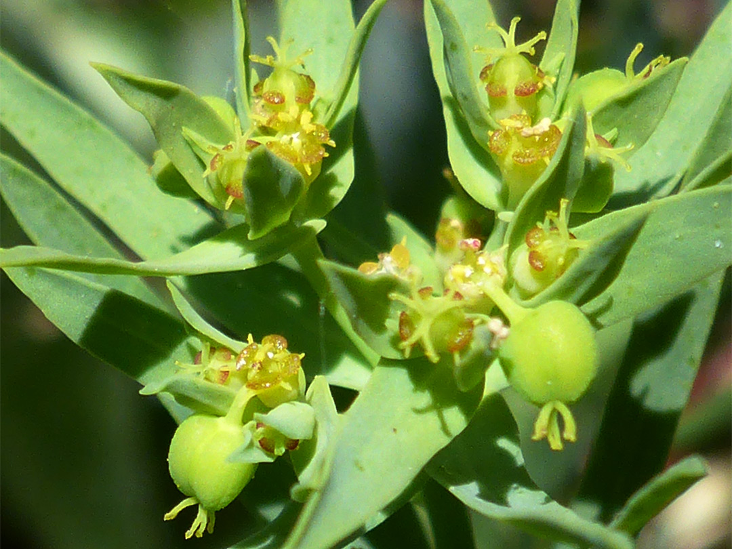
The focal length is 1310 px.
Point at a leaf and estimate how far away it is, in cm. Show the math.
Location: (648, 396)
Opposite edges: (598, 514), (698, 192)
Size in pixels = √((698 - 598)² + (514 - 192)²) = 337 px
Physical size ≈ 1.2 cm
Distance from the camera = focal length · physical size / size in pixels = 1310 · 1.2 / 337 = 4.7 cm
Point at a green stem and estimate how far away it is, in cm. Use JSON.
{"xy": [327, 294], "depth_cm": 4.3}
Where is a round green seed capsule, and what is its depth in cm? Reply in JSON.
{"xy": [207, 467], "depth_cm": 3.8}
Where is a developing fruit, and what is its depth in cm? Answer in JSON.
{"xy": [551, 364], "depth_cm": 3.7}
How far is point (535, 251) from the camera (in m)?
0.040
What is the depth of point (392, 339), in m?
0.040
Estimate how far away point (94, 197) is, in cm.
4.8
